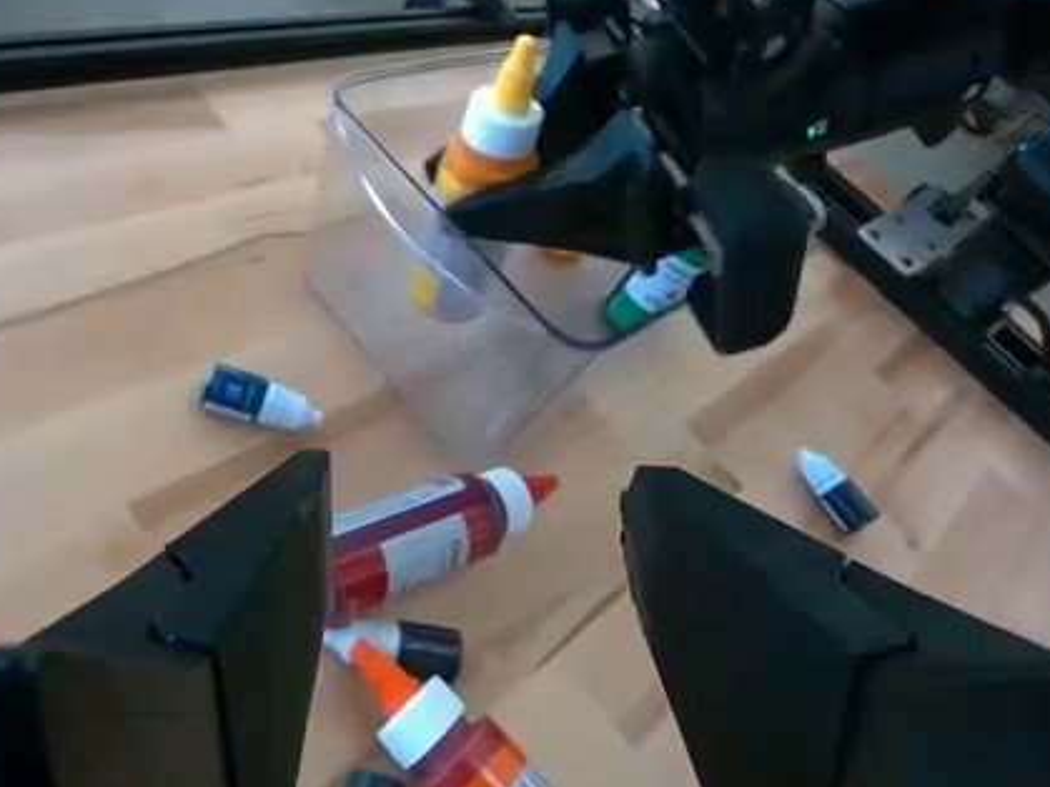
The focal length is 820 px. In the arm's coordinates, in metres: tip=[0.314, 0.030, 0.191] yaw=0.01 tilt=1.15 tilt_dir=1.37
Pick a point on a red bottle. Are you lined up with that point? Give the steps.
Red bottle: at (432, 530)
Going straight down, the gripper lands: below the picture
Gap right in the picture ≈ 0.073 m
Gap up in the picture ≈ 0.101 m
Picture right, in the arm's axes = (cos(yaw), sin(yaw)) = (cos(0.01), sin(0.01)) = (1.000, 0.010)
Picture up, in the arm's axes = (-sin(yaw), cos(yaw)) = (-0.010, 1.000)
Move = gap right × picture right + gap up × picture up = 0.073 × (1.000, 0.010) + 0.101 × (-0.010, 1.000) = (0.072, 0.102) m
Goal = tip + move = (0.314, 0.030) + (0.072, 0.102) = (0.386, 0.132) m
Distance to move = √(0.072² + 0.102²) = 0.125 m
Lined up (within 0.02 m)? 0.125 ≥ 0.02, so no
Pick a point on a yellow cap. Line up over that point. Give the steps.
Yellow cap: at (517, 73)
Going straight down, the gripper lands: below the picture
Gap right in the picture ≈ 0.051 m
Gap up in the picture ≈ 0.228 m
Picture right, in the arm's axes = (cos(yaw), sin(yaw)) = (cos(0.01), sin(0.01)) = (1.000, 0.010)
Picture up, in the arm's axes = (-sin(yaw), cos(yaw)) = (-0.010, 1.000)
Move = gap right × picture right + gap up × picture up = 0.051 × (1.000, 0.010) + 0.228 × (-0.010, 1.000) = (0.049, 0.229) m
Goal = tip + move = (0.314, 0.030) + (0.049, 0.229) = (0.363, 0.259) m
Distance to move = √(0.049² + 0.229²) = 0.234 m
Lined up to begin with (within 0.02 m)? 0.234 ≥ 0.02, so no
